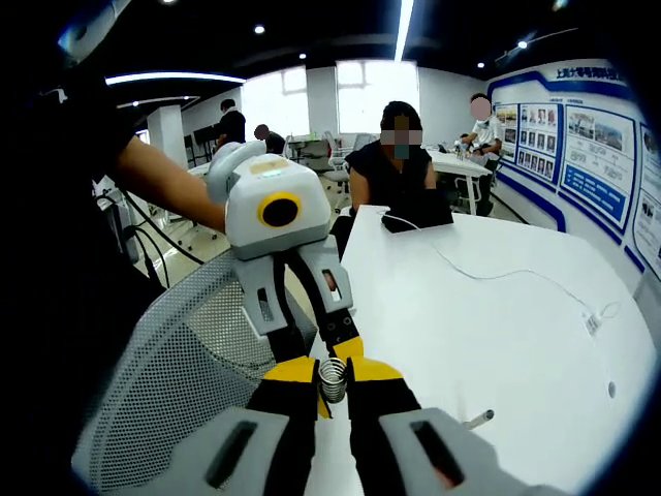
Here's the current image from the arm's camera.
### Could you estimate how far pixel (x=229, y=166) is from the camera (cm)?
12.5 cm.

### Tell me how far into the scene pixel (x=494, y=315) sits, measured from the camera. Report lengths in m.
0.291 m.

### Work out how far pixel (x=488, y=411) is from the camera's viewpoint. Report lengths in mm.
127 mm.

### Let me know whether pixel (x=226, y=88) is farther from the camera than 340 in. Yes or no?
No.

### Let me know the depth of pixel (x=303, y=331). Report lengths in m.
0.289 m.

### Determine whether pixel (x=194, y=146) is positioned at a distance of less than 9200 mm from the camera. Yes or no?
Yes.

